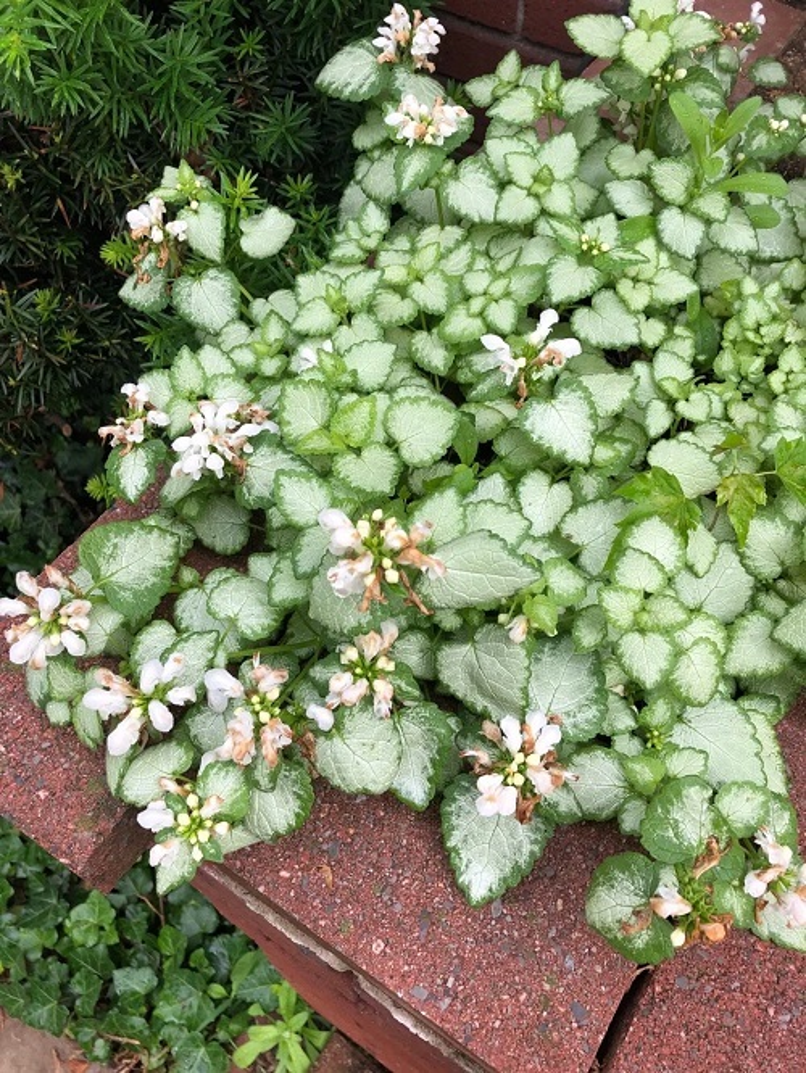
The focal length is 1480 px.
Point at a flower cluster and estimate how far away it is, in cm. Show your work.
Position in the image: (376, 556)
Edges: (329, 543), (444, 574)
Size in pixels = sqrt((444 - 329)^2 + (574 - 543)^2) = 119 px
Actual size: about 4.0 cm
Depth = focal length * actual size / size in pixels = 1480 * 4.0 / 119 = 49.7 cm
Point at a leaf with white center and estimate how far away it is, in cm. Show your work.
Position in the image: (487, 845)
Edges: (447, 788), (516, 883)
Size in pixels = sqrt((516 - 447)^2 + (883 - 788)^2) = 117 px
Actual size: about 4.2 cm
Depth = focal length * actual size / size in pixels = 1480 * 4.2 / 117 = 53.1 cm
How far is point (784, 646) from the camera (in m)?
0.57
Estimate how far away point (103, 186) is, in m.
0.69
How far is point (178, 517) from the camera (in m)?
0.61
